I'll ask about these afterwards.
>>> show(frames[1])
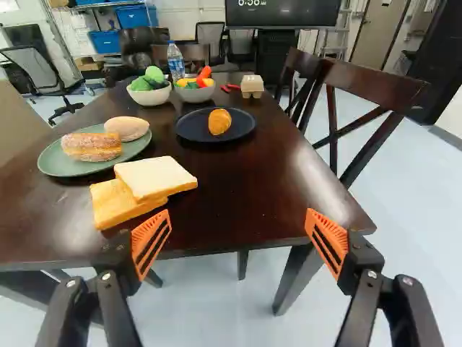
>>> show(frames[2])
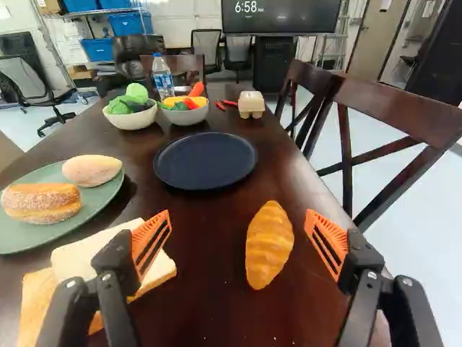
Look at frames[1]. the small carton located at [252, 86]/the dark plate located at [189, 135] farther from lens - The small carton
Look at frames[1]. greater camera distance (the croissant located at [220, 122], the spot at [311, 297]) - The spot at [311, 297]
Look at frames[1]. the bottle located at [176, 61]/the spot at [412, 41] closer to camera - The bottle located at [176, 61]
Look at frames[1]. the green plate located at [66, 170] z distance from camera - 14.6in
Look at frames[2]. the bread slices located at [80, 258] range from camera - 8.2in
